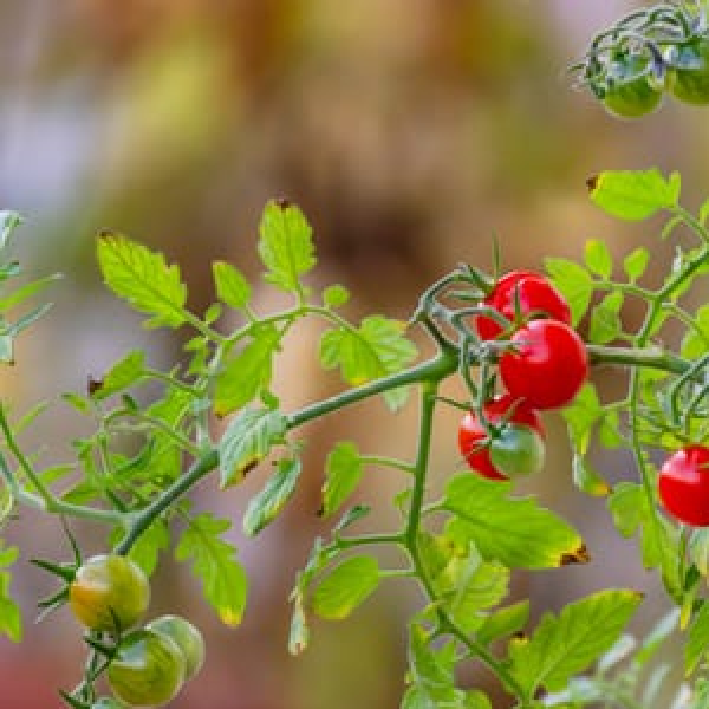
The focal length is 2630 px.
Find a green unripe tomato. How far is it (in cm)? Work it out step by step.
Pixel: (109, 594)
Endpoints: (69, 601), (150, 587)
Size in pixels = √((150 − 69)² + (601 − 587)²) = 82 px
Real size ≈ 2.2 cm
Distance from the camera = focal length × real size ÷ size in pixels = 2630 × 2.2 ÷ 82 = 70.6 cm
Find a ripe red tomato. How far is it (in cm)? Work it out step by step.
Pixel: (521, 301)
Endpoints: (476, 317), (558, 291)
Size in pixels = √((558 − 476)² + (317 − 291)²) = 86 px
Real size ≈ 2.5 cm
Distance from the camera = focal length × real size ÷ size in pixels = 2630 × 2.5 ÷ 86 = 76.5 cm
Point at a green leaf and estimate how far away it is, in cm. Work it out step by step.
Pixel: (506, 525)
Endpoints: (445, 497), (587, 558)
Size in pixels = √((587 − 445)² + (558 − 497)²) = 155 px
Real size ≈ 4.5 cm
Distance from the camera = focal length × real size ÷ size in pixels = 2630 × 4.5 ÷ 155 = 76.4 cm
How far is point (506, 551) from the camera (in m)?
0.765
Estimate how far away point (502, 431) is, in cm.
73.5
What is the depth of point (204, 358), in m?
0.773
